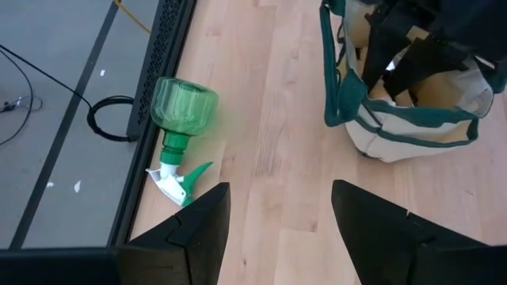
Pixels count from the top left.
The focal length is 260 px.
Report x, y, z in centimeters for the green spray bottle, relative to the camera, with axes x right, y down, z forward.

(-9.2, -5.7, 33.8)

